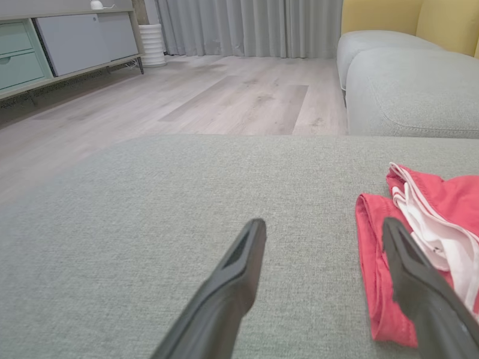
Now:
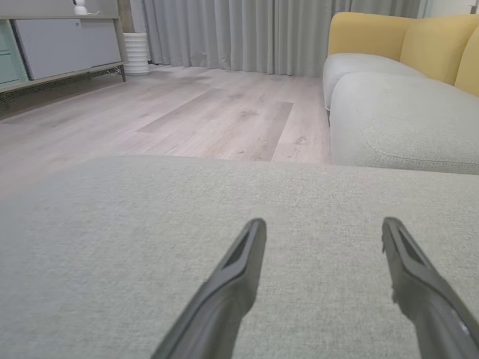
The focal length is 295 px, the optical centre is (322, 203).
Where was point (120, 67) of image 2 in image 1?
[137, 59]
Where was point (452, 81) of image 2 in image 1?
[471, 52]
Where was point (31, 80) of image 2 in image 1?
[55, 76]
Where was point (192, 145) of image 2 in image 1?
[212, 132]
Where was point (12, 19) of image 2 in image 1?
[33, 18]
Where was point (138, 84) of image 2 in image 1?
[155, 76]
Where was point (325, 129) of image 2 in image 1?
[341, 109]
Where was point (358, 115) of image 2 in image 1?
[375, 90]
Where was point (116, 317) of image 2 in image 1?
[167, 263]
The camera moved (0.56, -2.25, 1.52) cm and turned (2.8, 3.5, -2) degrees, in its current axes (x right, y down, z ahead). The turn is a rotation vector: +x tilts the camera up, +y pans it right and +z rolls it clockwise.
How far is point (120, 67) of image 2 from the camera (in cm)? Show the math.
Same point in image 1: (137, 59)
Lens distortion: too large to triangulate
Depth by eye ~ 240.4 cm
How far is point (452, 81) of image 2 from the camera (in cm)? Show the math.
Same point in image 1: (471, 52)
Lens distortion: small
With the camera's turn undone = (471, 52) rotated by (-2.8, -3.5, 2) degrees = (451, 78)
Shift in y = 78 - 81 = -3 px, too small to triangulate
Depth by eye ~ 155.1 cm
